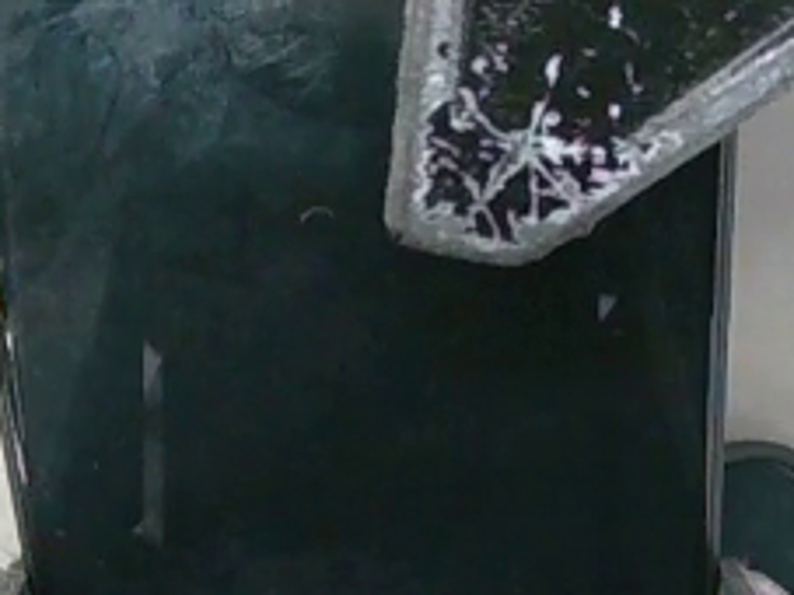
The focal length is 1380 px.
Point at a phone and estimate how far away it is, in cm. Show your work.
Pixel: (372, 502)
Edges: (24, 551), (716, 508)
Apparent size = sqrt((716 - 24)**2 + (551 - 508)**2) = 693 px
True size ~ 7.0 cm
Distance = focal length * true size / apparent size = 1380 * 7.0 / 693 = 13.9 cm
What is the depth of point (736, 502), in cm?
25.2
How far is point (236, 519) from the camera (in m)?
0.137
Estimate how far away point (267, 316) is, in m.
0.130
